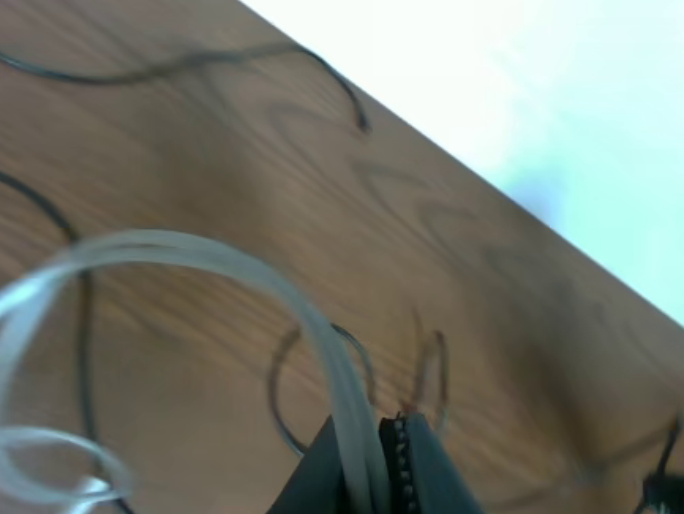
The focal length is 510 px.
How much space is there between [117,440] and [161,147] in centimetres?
23.5

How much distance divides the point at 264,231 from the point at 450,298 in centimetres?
22.8

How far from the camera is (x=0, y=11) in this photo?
0.412 m

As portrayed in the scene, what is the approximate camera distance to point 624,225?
675 mm

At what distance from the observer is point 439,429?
0.511 metres

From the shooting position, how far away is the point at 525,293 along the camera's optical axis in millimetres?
648

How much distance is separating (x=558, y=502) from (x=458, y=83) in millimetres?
487

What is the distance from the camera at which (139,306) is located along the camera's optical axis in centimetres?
40.0

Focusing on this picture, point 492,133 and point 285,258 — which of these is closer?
point 285,258

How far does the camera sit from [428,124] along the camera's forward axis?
24.15 inches

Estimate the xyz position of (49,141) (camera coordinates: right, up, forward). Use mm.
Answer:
(-220, 87, 402)

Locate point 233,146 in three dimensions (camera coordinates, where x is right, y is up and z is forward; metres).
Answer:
(-0.100, 0.103, 0.484)

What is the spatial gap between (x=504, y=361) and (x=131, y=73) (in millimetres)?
485

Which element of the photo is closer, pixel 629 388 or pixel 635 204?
pixel 635 204

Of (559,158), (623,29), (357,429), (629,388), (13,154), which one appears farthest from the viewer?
(629,388)

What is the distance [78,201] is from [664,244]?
0.713 m

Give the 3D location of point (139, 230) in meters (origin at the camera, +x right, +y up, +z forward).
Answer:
(-0.159, 0.021, 0.416)

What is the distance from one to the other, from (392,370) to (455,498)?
0.449 m

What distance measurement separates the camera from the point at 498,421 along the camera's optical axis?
0.556m

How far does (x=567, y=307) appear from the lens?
68.7 centimetres

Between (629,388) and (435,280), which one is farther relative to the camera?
(629,388)

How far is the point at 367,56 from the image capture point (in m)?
0.555

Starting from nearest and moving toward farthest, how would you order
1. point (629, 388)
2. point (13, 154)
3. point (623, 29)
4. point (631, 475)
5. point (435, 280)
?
point (13, 154)
point (623, 29)
point (435, 280)
point (631, 475)
point (629, 388)
